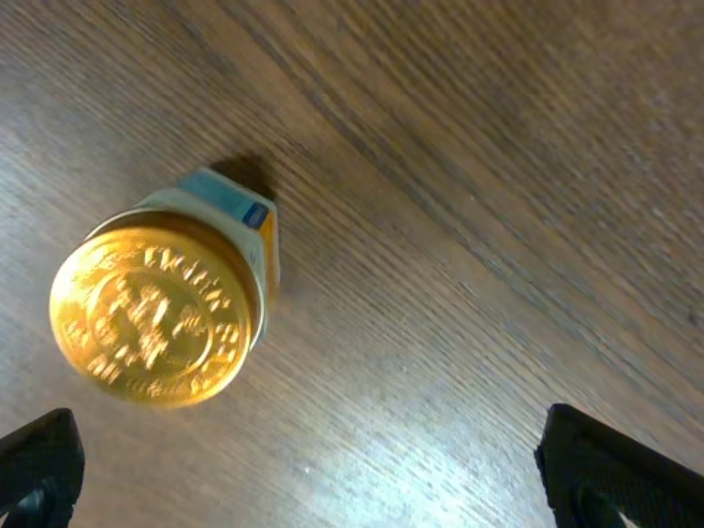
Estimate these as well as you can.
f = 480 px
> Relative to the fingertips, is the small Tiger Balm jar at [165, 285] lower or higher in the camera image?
Higher
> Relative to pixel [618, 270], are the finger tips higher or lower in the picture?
Lower
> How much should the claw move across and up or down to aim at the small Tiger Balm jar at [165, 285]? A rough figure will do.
1 in left, 1 in up
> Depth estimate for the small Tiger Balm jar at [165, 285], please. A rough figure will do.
Approximately 4 in
